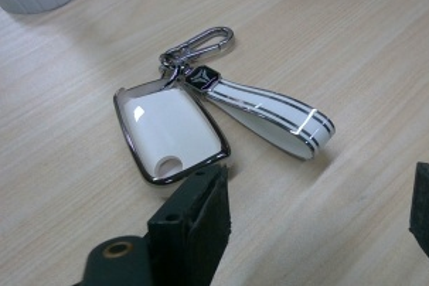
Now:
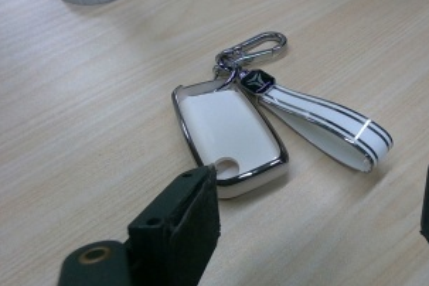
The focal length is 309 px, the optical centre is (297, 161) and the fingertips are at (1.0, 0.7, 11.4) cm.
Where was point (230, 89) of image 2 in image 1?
[175, 87]
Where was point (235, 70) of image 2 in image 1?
[178, 68]
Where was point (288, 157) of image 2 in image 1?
[230, 151]
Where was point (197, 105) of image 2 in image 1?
[141, 106]
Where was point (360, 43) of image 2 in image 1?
[309, 30]
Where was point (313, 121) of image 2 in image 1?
[258, 114]
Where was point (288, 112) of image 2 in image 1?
[234, 107]
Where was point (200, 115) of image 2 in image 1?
[144, 116]
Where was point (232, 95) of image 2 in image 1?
[177, 93]
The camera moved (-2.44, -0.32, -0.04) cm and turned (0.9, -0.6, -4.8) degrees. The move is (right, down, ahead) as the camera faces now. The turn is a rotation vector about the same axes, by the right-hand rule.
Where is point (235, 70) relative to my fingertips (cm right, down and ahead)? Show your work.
Same point in image 1: (178, 68)
Lens distortion: small
Without the rotation = (178, 68) rotated by (-0.9, 0.6, 4.8) degrees = (190, 64)
Parallax in x = 190 - 235 = -45 px
Pixels from centre = 190 - 297 = -107 px
Depth = (focal length × move right - pixels from centre × move ahead) / parallax = (309 × (-2.44) - (-107) × (-0.04)) / (-45) = (-753.96 - 4.28) / (-45) = -758.24 / (-45) = 16.8 cm
Right of the camera = (x - centre x) × depth / focal length = (235 - 297) × 16.8 / 309 = -3.4 cm
Down from the camera = (y - centre y) × depth / focal length = (70 - 161) × 16.8 / 309 = -4.9 cm
Offset = (right, down, depth) - fingertips = (-3.4, -4.9, 16.8) - (1.0, 0.7, 11.4) = (-4.4, -5.6, 5.4) cm
If I closed now, would that point be between the fingertips? no
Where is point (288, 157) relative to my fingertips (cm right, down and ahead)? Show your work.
Same point in image 1: (230, 151)
Lens distortion: small
Without the rotation = (230, 151) rotated by (-0.9, 0.6, 4.8) degrees = (234, 150)
Parallax in x = 234 - 288 = -54 px
Pixels from centre = 234 - 297 = -63 px
Depth = (focal length × move right - pixels from centre × move ahead) / parallax = (309 × (-2.44) - (-63) × (-0.04)) / (-54) = (-753.96 - 2.52) / (-54) = -756.48 / (-54) = 14.0 cm
Right of the camera = (x - centre x) × depth / focal length = (288 - 297) × 14.0 / 309 = -0.4 cm
Down from the camera = (y - centre y) × depth / focal length = (157 - 161) × 14.0 / 309 = -0.2 cm
Offset = (right, down, depth) - fingertips = (-0.4, -0.2, 14.0) - (1.0, 0.7, 11.4) = (-1.4, -0.9, 2.6) cm
If I closed now, would that point be between the fingertips? no
